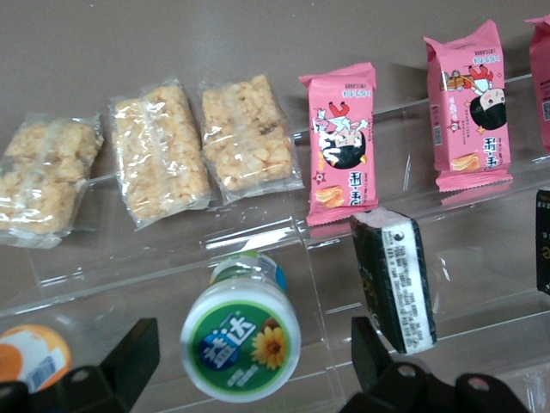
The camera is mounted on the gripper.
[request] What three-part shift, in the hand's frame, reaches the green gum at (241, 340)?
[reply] 0.7 centimetres to the left, 0.6 centimetres down and 0.7 centimetres back.
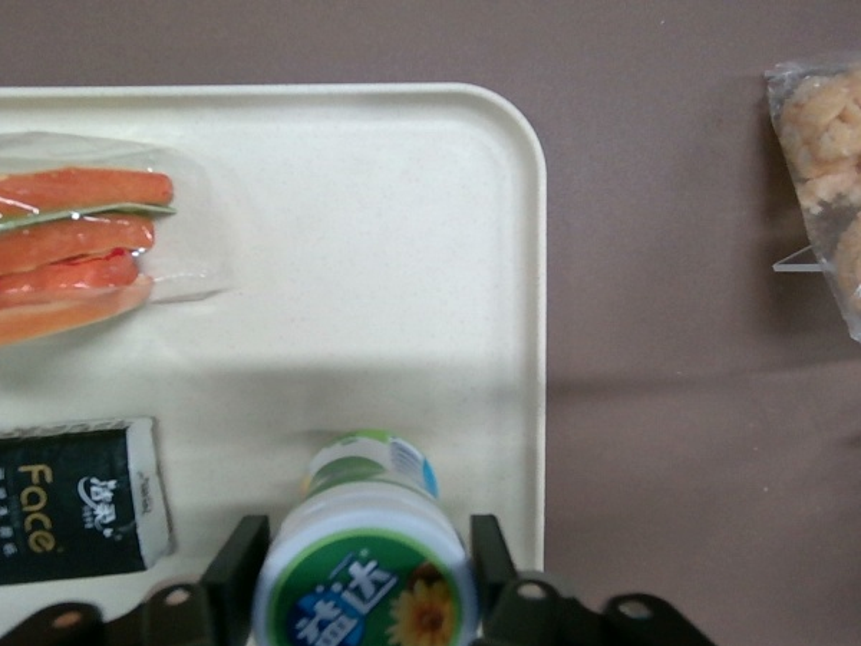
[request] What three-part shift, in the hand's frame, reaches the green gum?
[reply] 0.1 centimetres to the left, 0.4 centimetres down and 2.5 centimetres back.
